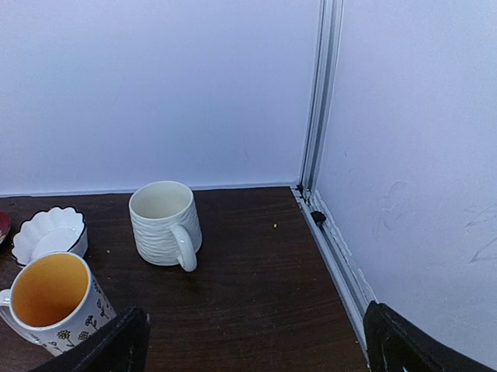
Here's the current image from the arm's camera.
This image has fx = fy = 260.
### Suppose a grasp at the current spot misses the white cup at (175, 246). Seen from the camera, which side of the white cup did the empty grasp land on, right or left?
right

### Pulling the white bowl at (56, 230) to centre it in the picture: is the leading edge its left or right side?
right

